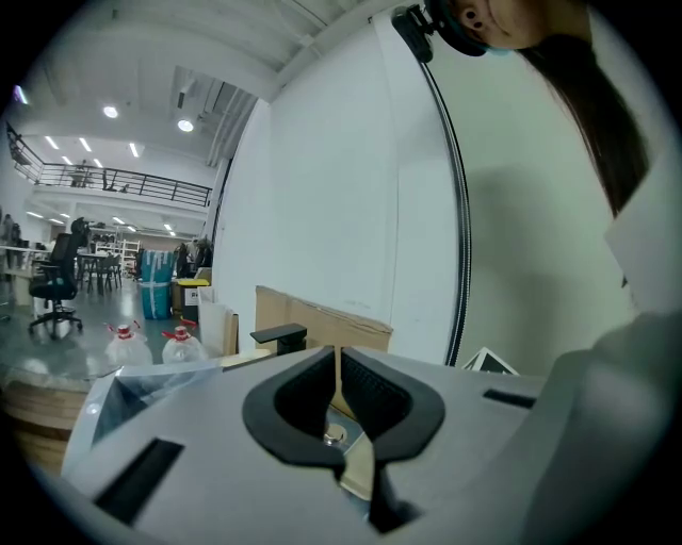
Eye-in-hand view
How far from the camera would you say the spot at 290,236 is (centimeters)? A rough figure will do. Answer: 52 centimeters
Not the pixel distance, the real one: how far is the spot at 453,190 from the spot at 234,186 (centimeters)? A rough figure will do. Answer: 186 centimeters
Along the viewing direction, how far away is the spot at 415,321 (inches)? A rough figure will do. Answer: 9 inches
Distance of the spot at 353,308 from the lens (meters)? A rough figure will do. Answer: 0.32 meters
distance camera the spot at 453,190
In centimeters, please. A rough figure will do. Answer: 20 centimeters
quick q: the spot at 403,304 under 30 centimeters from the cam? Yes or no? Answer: yes
